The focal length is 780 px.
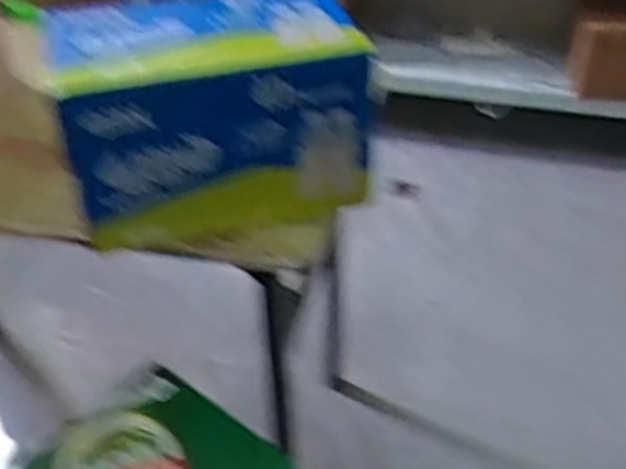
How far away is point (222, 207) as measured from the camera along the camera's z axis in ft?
3.747

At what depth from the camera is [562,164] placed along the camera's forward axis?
8.093 ft

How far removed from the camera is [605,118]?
7.836 feet

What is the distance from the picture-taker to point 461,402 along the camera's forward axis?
165.4 centimetres

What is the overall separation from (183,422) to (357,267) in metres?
0.926

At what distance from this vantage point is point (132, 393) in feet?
3.530

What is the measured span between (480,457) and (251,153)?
938mm

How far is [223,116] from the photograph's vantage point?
875 mm

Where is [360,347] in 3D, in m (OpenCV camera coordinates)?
(0.106, 0.255, 1.735)

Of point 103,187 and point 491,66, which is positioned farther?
point 491,66

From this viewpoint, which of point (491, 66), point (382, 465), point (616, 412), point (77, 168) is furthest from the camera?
point (491, 66)

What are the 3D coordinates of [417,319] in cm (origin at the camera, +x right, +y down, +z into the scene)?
(24.5, 20.0, 181.1)

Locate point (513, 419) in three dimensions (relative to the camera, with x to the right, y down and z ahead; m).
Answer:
(0.430, 0.396, 1.631)

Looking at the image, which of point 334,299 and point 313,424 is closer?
point 313,424

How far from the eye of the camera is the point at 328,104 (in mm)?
907

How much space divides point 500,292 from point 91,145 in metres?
1.298

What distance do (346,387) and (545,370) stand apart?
1.496ft

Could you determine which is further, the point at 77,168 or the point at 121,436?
the point at 121,436

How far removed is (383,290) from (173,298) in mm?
564

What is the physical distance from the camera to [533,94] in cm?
241.4

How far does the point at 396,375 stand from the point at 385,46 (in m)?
1.306

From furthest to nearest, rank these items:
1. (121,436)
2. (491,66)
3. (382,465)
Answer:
(491,66)
(382,465)
(121,436)

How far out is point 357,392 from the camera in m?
1.685
